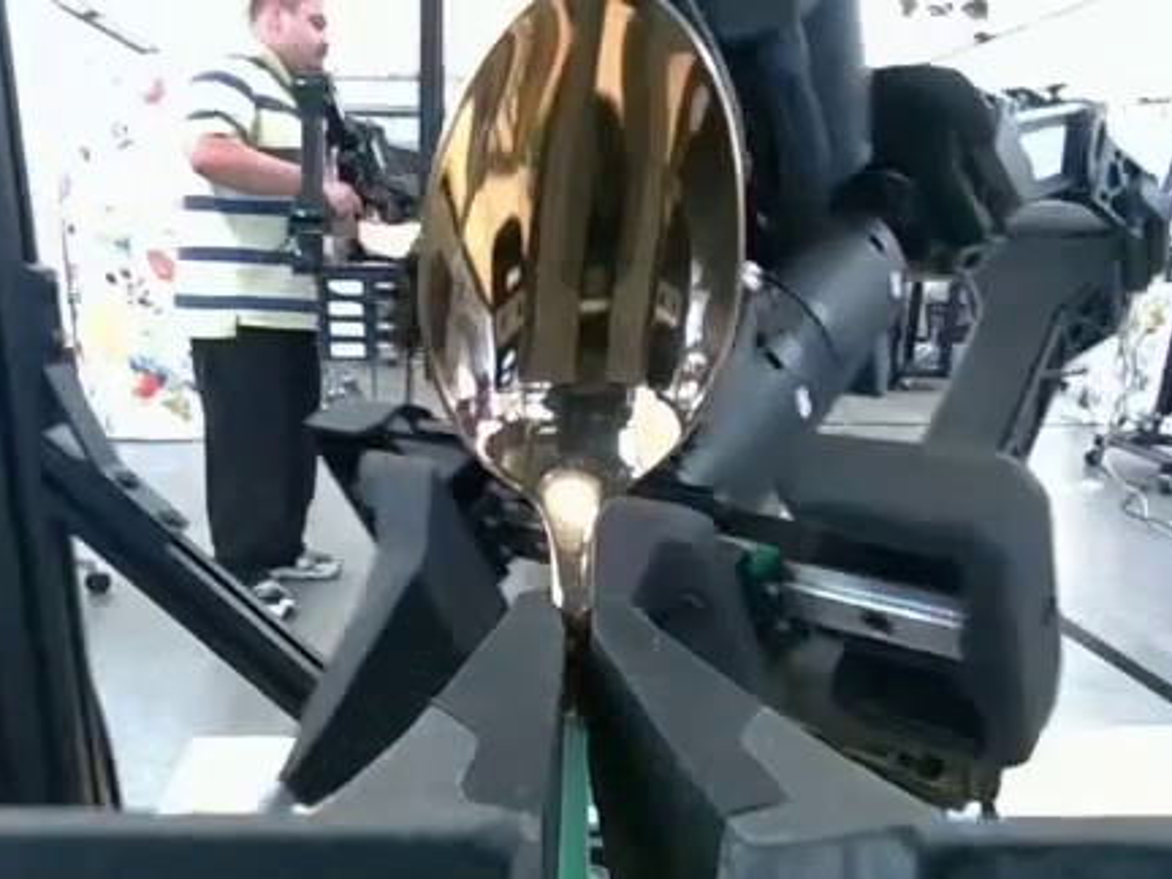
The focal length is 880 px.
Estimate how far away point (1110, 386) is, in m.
3.857
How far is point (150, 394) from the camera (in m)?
4.043
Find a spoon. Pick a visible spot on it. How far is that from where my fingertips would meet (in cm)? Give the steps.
Where the fingertips would meet: at (578, 632), depth ≈ 10.9 cm
Spoon: at (584, 193), depth ≈ 10.5 cm
Forward = object depth - fingertip depth = 10.5 - 10.9 = -0.4 cm
Right of the fingertips ≈ 0.0 cm
Down from the fingertips ≈ -5.3 cm
Total distance = √(forward² + right² + down²) = √((-0.4)² + 0.0² + (-5.3)²) = 5.3 cm
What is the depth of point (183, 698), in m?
2.001
